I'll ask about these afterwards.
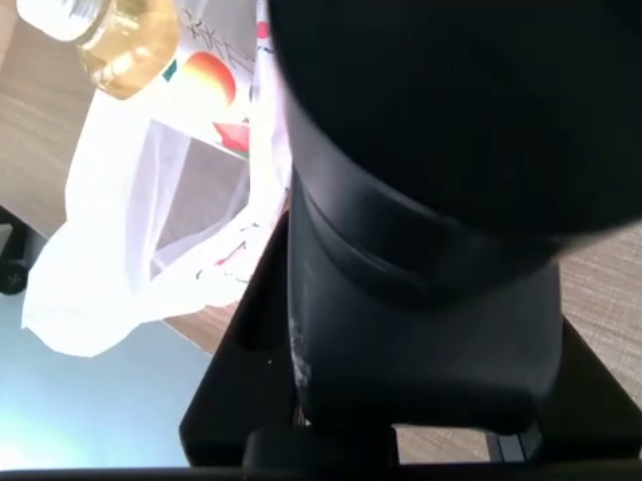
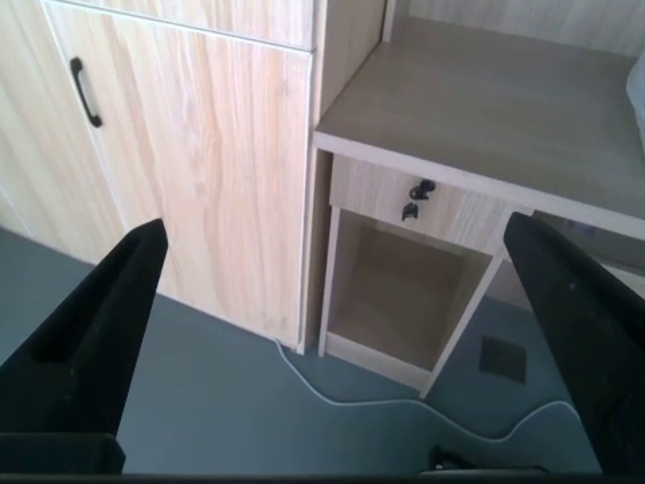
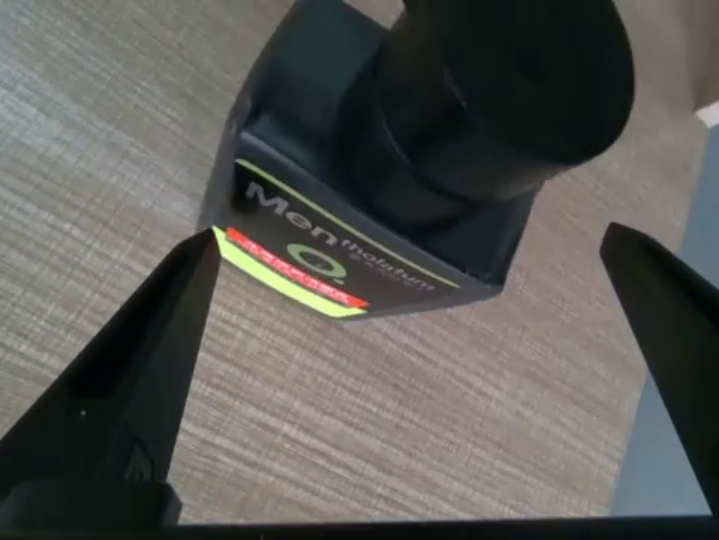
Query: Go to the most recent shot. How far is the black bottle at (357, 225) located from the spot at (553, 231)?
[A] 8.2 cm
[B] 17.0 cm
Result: B
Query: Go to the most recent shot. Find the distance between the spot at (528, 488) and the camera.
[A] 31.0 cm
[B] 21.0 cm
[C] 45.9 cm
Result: B
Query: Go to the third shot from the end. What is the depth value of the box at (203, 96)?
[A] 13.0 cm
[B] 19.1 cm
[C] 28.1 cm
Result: C
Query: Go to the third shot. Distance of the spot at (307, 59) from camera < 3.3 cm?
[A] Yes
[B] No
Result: B
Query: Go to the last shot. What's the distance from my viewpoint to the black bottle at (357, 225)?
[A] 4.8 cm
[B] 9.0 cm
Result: B
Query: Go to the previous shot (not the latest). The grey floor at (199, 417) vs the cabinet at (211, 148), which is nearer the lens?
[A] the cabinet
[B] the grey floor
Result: A
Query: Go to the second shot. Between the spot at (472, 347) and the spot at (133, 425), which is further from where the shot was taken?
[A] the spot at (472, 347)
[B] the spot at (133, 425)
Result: A
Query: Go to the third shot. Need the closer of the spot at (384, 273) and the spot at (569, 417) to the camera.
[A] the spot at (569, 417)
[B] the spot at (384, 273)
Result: B
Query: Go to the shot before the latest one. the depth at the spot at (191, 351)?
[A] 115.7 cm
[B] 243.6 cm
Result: A
